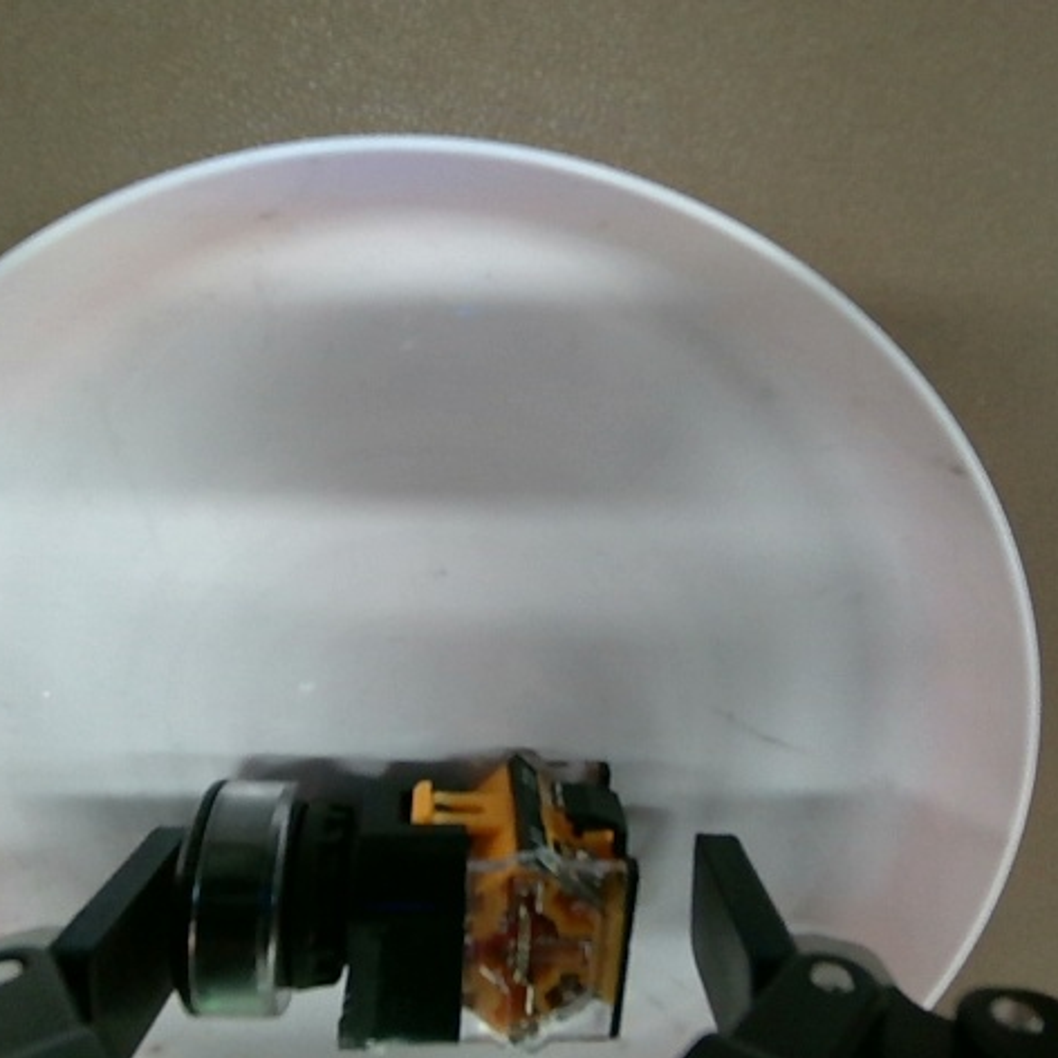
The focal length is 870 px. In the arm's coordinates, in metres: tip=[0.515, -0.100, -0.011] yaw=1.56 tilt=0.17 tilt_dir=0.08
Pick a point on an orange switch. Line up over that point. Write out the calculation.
Orange switch: pixel (460, 931)
Spot straight below the gripper: (455, 857)
Offset right in the image ≈ 0.002 m
Offset up in the image ≈ 0.014 m (measured parallel to the ground, though from here the point appears below the landing spot)
Image right, in the arm's axes = (cos(yaw), sin(yaw)) = (cos(1.56), sin(1.56)) = (0.011, 1.000)
Image up, in the arm's axes = (-sin(yaw), cos(yaw)) = (-1.000, 0.011)
Move = offset right * image right + offset up * image up = 0.002 * (0.011, 1.000) + 0.014 * (-1.000, 0.011) = (-0.014, 0.002) m
New position = tip + move = (0.515, -0.100) + (-0.014, 0.002) = (0.501, -0.098) m
Distance to move = sqrt((-0.014)^2 + 0.002^2) = 0.014 m
Lined up before moving (within 0.02 m)? 0.014 < 0.02, so yes
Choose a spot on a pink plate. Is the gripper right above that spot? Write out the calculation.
Pink plate: pixel (415, 449)
Spot straight below the gripper: (455, 857)
Offset right in the image ≈ -0.003 m
Offset up in the image ≈ 0.080 m
Image right, in the arm's axes = (cos(yaw), sin(yaw)) = (cos(1.56), sin(1.56)) = (0.011, 1.000)
Image up, in the arm's axes = (-sin(yaw), cos(yaw)) = (-1.000, 0.011)
Move = offset right * image right + offset up * image up = -0.003 * (0.011, 1.000) + 0.080 * (-1.000, 0.011) = (-0.080, -0.002) m
New position = tip + move = (0.515, -0.100) + (-0.080, -0.002) = (0.435, -0.102) m
Distance to move = sqrt((-0.080)^2 + (-0.002)^2) = 0.080 m
Lined up (within 0.02 m)? 0.080 >= 0.02, so no
